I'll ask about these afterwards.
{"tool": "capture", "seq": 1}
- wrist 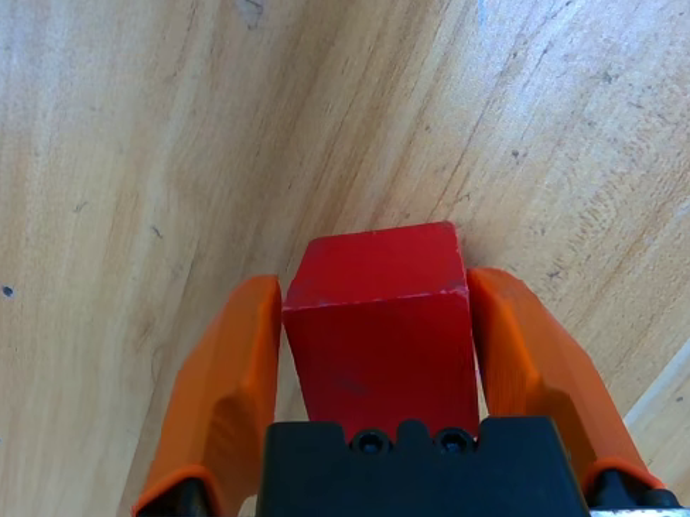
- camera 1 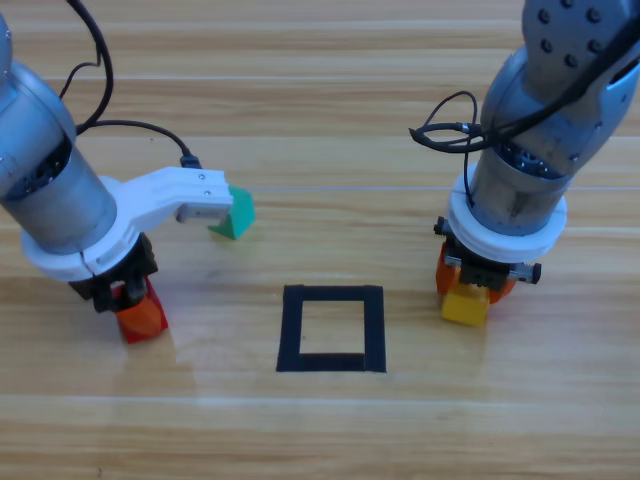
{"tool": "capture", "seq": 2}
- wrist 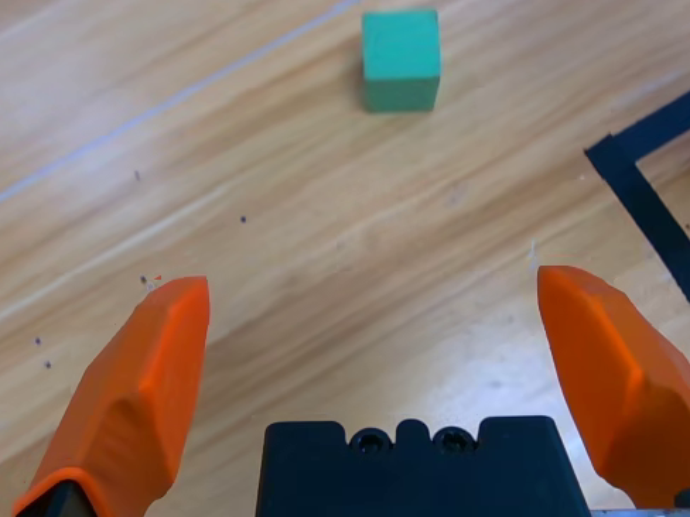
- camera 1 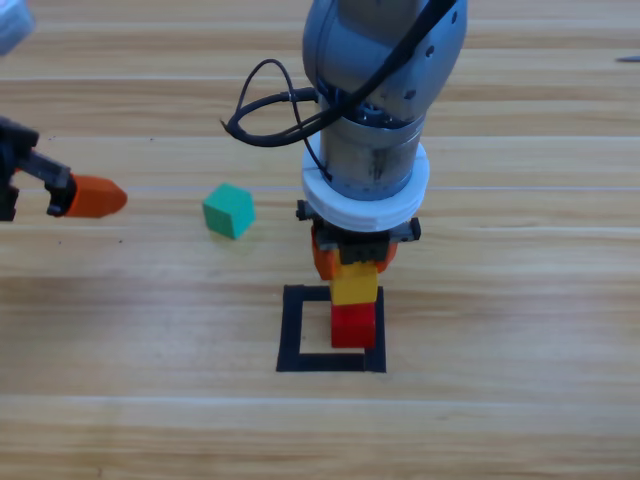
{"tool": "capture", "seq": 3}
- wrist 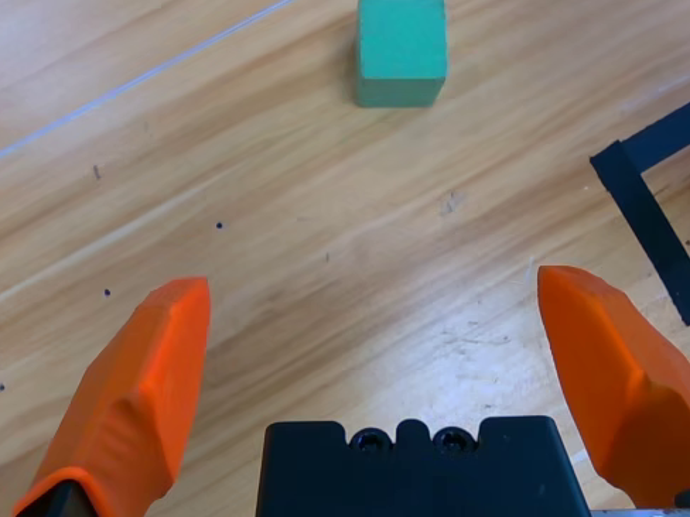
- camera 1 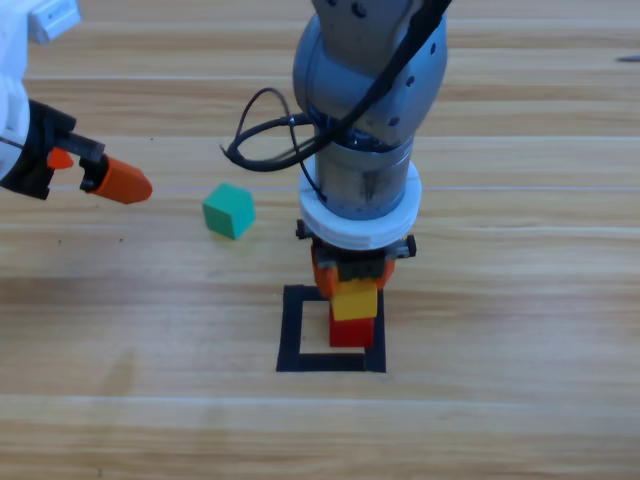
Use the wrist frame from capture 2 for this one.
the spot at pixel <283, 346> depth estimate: 0.308m
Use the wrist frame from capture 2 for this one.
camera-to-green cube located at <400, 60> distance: 0.292m
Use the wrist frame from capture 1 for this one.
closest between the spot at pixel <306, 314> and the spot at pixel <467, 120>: the spot at pixel <306, 314>
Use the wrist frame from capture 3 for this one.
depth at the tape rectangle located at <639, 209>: 0.297m
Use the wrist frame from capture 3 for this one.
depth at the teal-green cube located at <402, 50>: 0.257m
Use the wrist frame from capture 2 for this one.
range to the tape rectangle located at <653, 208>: 0.311m
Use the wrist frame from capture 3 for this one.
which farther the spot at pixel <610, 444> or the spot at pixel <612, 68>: the spot at pixel <612, 68>
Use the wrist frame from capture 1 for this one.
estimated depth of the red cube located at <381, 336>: 0.120m
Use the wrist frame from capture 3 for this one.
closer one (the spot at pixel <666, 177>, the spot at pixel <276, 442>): the spot at pixel <276, 442>
